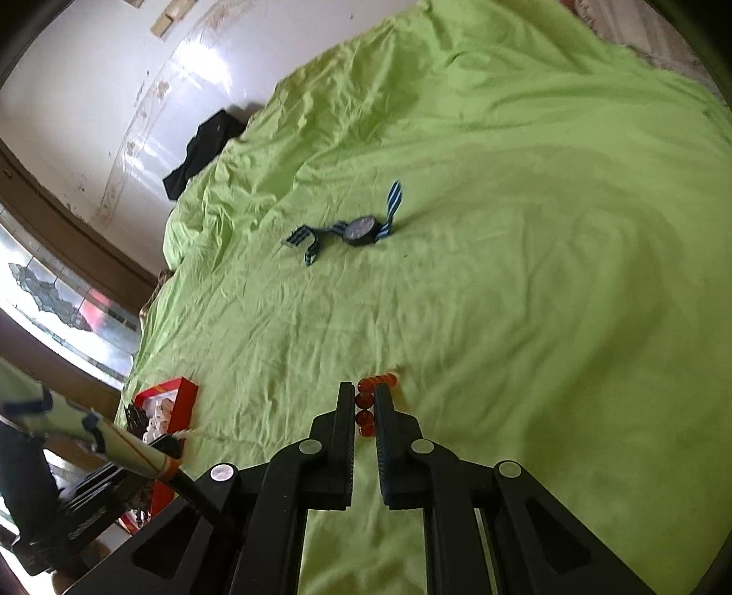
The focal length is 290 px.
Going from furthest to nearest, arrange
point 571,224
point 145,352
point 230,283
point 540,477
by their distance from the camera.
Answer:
point 145,352, point 230,283, point 571,224, point 540,477

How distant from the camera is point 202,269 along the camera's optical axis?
0.57 meters

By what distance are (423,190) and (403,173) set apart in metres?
0.06

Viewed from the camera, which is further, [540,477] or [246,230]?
[246,230]

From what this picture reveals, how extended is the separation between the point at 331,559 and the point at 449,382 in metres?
0.13

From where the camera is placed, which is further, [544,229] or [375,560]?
[544,229]

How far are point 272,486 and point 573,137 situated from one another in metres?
0.31

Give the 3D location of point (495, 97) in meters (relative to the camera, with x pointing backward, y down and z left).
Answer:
(-0.235, -0.226, -0.144)

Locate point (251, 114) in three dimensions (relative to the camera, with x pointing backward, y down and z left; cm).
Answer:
(-65.5, -54.0, 32.6)

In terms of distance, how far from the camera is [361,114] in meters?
0.37

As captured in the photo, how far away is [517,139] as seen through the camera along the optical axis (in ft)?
0.72

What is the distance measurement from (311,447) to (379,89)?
44.8 centimetres

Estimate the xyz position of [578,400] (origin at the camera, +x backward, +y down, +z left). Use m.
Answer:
(-0.098, 0.046, -0.099)

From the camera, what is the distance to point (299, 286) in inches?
12.02

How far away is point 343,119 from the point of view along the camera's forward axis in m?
0.39

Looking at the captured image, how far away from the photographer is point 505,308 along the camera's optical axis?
0.15 m

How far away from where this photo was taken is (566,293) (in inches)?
5.18

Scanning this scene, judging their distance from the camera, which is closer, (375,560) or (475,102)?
(375,560)

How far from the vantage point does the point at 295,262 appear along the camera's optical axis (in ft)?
1.12

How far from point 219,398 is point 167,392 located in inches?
7.71

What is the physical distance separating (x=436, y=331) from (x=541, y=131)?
22.4cm

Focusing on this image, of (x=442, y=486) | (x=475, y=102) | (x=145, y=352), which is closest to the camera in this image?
(x=442, y=486)

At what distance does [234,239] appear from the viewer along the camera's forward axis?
0.57 metres
